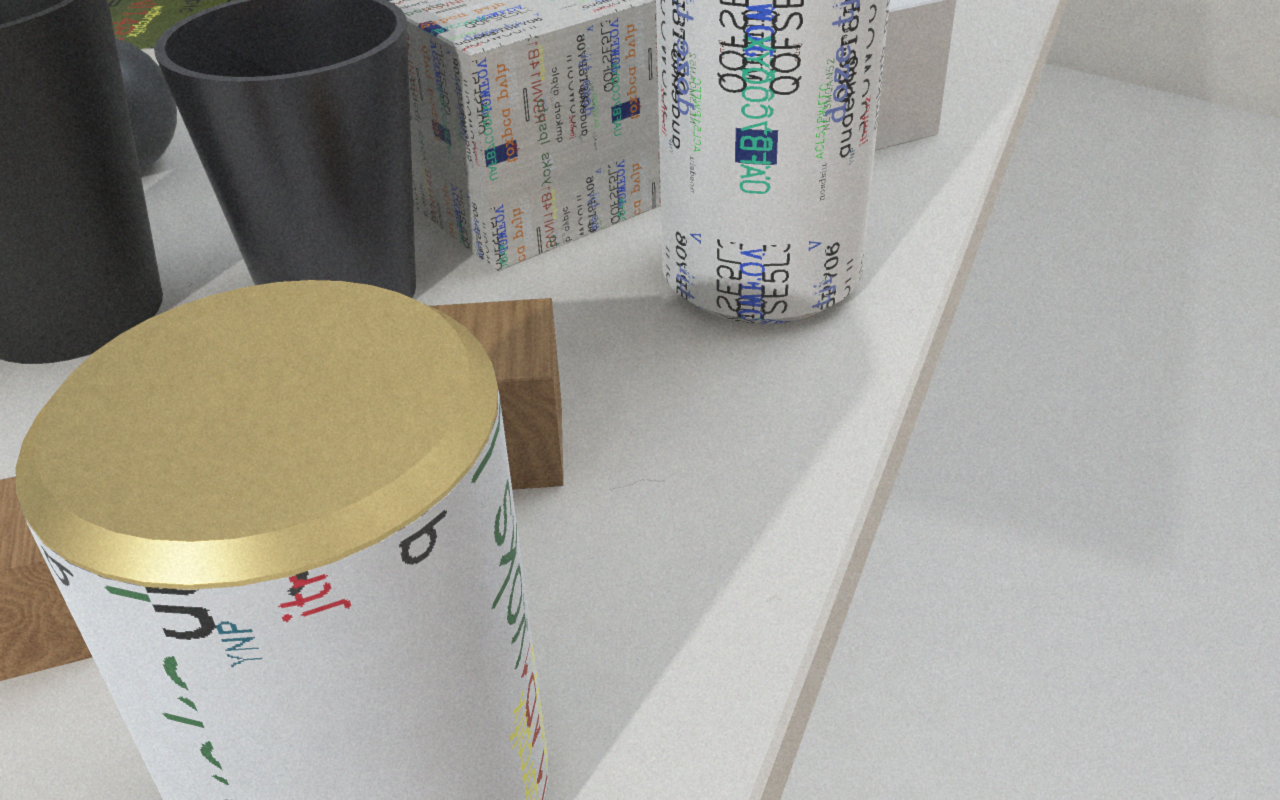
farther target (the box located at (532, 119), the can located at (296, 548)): box
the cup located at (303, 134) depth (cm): 33.7
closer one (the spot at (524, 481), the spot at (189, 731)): spot at (189, 731)
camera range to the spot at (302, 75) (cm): 32.5
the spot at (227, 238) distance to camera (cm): 44.4
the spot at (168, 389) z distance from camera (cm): 18.4
